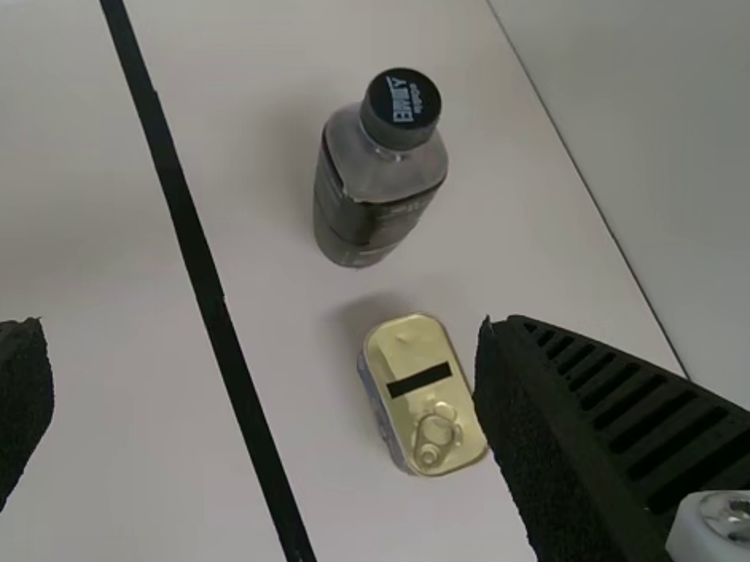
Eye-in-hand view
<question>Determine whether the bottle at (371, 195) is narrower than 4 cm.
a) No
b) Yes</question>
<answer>a</answer>
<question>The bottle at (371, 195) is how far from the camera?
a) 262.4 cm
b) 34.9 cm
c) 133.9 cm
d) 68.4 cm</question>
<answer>b</answer>
